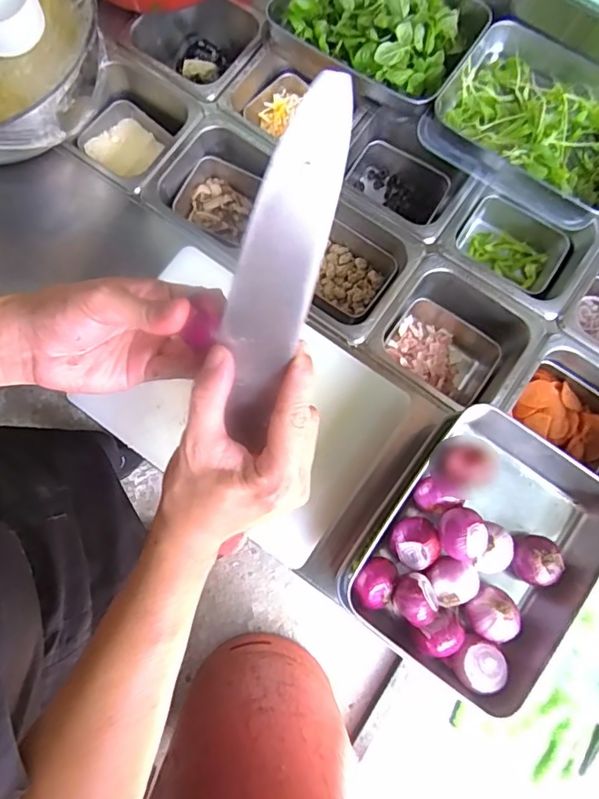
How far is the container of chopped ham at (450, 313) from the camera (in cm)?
67.7
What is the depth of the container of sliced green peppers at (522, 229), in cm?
70.2
